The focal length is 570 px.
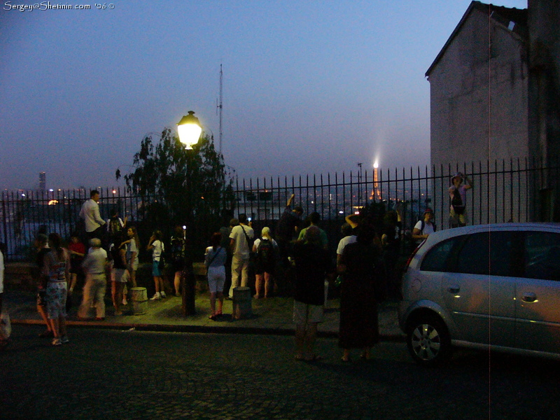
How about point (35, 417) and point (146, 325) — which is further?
point (146, 325)

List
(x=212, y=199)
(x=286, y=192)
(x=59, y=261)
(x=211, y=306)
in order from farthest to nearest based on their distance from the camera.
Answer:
(x=212, y=199) > (x=286, y=192) > (x=211, y=306) > (x=59, y=261)

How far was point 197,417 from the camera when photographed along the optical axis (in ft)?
17.1

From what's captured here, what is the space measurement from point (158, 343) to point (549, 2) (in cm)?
1339

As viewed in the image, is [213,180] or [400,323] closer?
[400,323]

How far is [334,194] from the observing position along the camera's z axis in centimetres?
1237

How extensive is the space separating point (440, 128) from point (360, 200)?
10.1m

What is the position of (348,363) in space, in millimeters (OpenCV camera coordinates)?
(859, 1913, 7047)

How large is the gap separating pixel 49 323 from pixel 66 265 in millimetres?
1074

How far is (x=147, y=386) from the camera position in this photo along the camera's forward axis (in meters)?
6.21

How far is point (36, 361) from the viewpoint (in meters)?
7.53

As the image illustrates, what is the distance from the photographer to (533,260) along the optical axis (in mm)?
5941

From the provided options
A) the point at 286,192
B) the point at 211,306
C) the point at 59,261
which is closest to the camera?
the point at 59,261

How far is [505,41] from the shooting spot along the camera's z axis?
17016 millimetres

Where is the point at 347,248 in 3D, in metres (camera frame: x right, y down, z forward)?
(0.84, 0.48, 7.05)

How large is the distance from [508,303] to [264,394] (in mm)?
2699

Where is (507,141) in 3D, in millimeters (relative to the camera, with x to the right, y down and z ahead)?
(6667, -2003, 16609)

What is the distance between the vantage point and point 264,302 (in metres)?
11.6

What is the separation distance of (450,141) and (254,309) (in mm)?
11833

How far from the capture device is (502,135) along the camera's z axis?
55.1 ft

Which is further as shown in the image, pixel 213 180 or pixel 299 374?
pixel 213 180

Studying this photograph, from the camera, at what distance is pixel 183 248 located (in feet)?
40.7

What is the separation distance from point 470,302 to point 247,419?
109 inches
